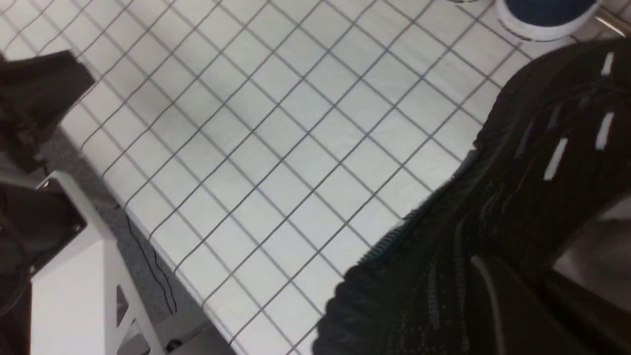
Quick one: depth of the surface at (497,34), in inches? 16.4
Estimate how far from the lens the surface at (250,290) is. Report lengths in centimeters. 43.3
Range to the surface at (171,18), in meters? 0.512
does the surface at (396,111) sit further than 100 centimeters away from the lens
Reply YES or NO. NO
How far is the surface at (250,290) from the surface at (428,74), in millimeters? 269
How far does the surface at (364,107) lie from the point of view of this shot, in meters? 0.436
